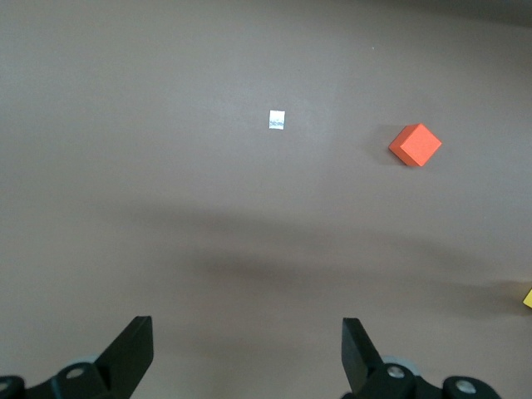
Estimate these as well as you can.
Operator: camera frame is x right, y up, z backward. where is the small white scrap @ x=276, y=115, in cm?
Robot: (1.3, 14.5, -53.4)
